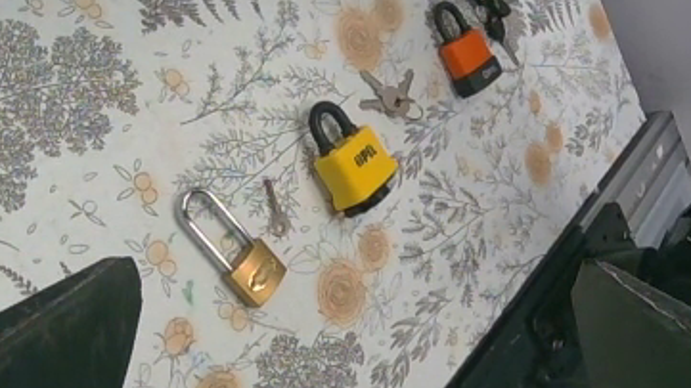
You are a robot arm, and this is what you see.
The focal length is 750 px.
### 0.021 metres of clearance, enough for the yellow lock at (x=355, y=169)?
No.

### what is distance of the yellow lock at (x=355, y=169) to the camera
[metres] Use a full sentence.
The yellow lock at (x=355, y=169) sits 0.451 metres from the camera.

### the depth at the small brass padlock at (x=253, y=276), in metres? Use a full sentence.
The camera is separated from the small brass padlock at (x=253, y=276) by 0.408 metres.

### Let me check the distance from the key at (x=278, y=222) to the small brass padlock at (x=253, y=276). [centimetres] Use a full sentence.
The segment joining the key at (x=278, y=222) and the small brass padlock at (x=253, y=276) has a length of 4.3 centimetres.

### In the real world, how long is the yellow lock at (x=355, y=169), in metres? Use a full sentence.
The real-world length of the yellow lock at (x=355, y=169) comes to approximately 0.071 metres.

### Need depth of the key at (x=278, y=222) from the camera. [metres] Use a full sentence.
The key at (x=278, y=222) has a depth from the camera of 0.439 metres.

